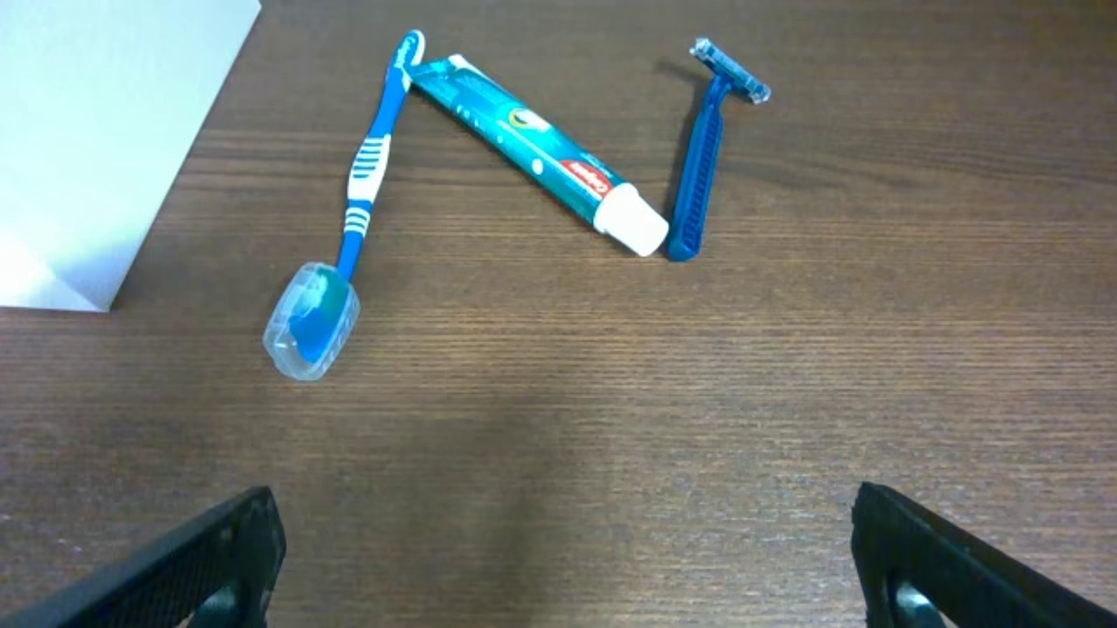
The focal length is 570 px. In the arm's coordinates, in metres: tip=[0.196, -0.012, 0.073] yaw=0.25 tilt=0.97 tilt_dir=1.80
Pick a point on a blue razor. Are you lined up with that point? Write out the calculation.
Blue razor: pixel (735, 79)
Spot straight below the gripper: (542, 576)
Gap right in the image ≈ 0.087 m
Gap up in the image ≈ 0.214 m
Image right, in the arm's axes = (cos(yaw), sin(yaw)) = (cos(0.25), sin(0.25)) = (0.969, 0.247)
Image up, in the arm's axes = (-sin(yaw), cos(yaw)) = (-0.247, 0.969)
Move = gap right × image right + gap up × image up = 0.087 × (0.969, 0.247) + 0.214 × (-0.247, 0.969) = (0.031, 0.229) m
Target = tip + move = (0.196, -0.012) + (0.031, 0.229) = (0.227, 0.217) m
Length of the move = √(0.031² + 0.229²) = 0.231 m
Lined up (within 0.02 m)? 0.231 ≥ 0.02, so no
